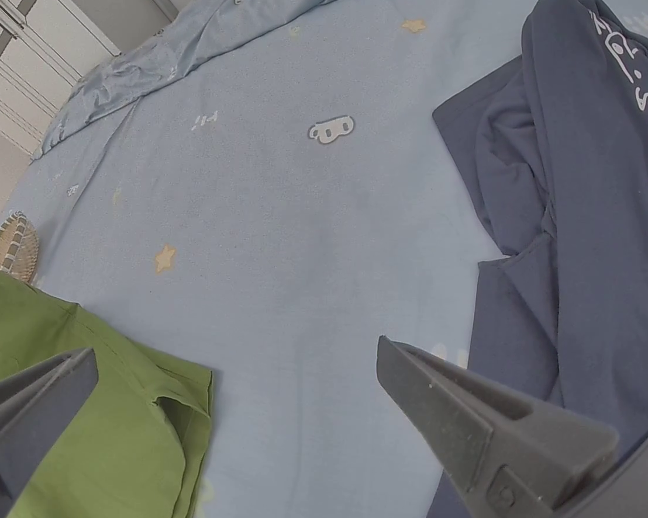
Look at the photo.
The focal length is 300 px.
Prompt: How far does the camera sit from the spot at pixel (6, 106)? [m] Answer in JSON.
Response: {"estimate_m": 1.078}

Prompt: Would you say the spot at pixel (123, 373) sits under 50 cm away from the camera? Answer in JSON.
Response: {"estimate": true}

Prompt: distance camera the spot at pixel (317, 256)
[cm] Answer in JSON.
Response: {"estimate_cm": 25.6}

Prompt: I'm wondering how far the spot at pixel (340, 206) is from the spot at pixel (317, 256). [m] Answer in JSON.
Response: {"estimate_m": 0.049}

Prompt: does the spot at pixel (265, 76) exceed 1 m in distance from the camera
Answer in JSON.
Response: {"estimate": false}

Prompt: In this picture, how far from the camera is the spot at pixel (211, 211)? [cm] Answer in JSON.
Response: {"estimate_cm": 32.2}

